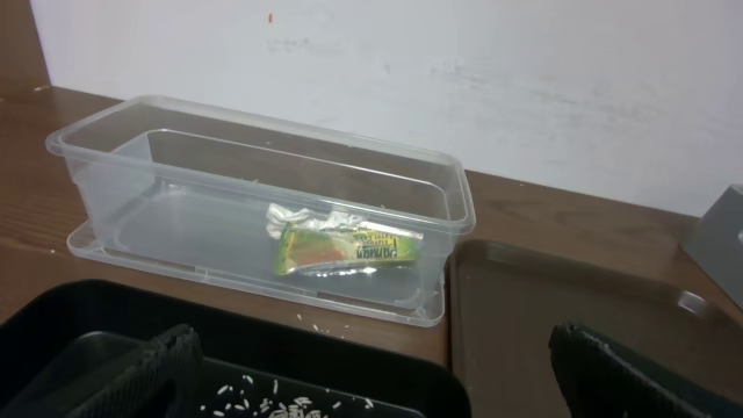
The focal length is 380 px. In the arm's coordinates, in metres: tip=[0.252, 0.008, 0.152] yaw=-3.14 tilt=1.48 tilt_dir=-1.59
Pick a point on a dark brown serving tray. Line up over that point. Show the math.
Dark brown serving tray: pixel (523, 289)
Spot straight below the gripper: below the image
Gap right in the image ≈ 0.187 m
Gap up in the image ≈ 0.221 m
Image right, in the arm's axes = (cos(yaw), sin(yaw)) = (cos(-3.14), sin(-3.14)) = (-1.000, -0.002)
Image up, in the arm's axes = (-sin(yaw), cos(yaw)) = (0.002, -1.000)
Move = gap right · image right + gap up · image up = 0.187 · (-1.000, -0.002) + 0.221 · (0.002, -1.000) = (-0.187, -0.221) m
Goal = tip + move = (0.252, 0.008) + (-0.187, -0.221) = (0.065, -0.213) m
Length of the move = √((-0.187)² + (-0.221)²) = 0.289 m
Lined up before moving (within 0.02 m)? 0.289 ≥ 0.02, so no
